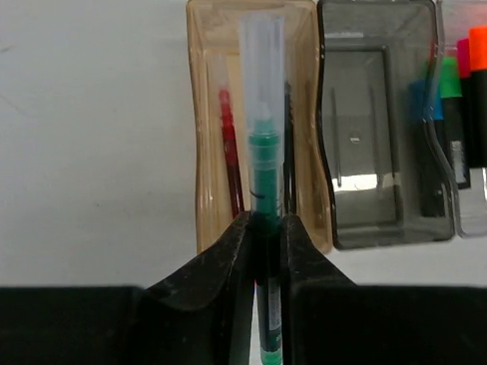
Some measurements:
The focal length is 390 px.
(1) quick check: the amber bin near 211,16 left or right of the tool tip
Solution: left
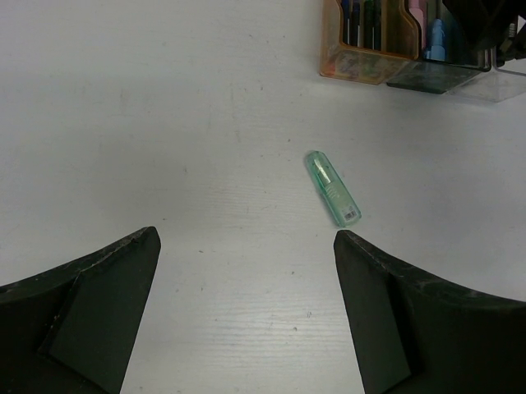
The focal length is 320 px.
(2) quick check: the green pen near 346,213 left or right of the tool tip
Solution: right
